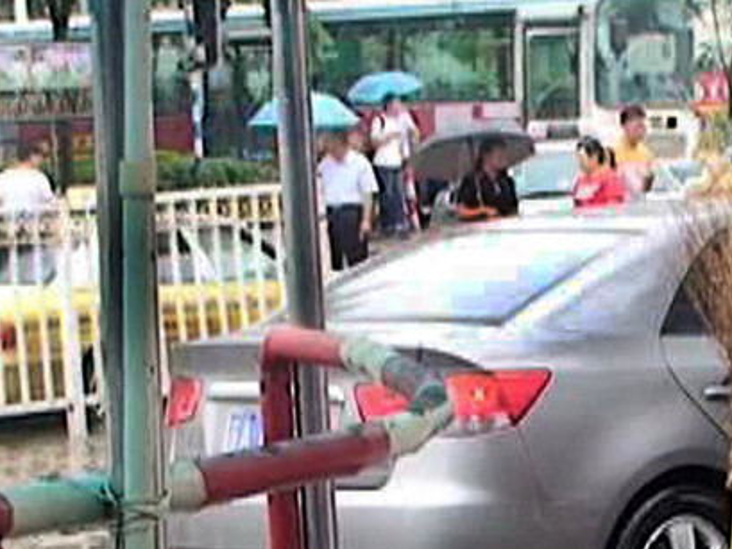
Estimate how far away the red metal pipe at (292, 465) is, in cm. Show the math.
Edge pixels: (201, 486), (389, 446)
True span ≈ 28.2 cm
Span in the image = √((389 - 201)² + (486 - 446)²) = 192 px
Focal length ≈ 2880 px
Depth = focal length · true span / span in the image = 2880 · 28.2 / 192 = 423.0 cm
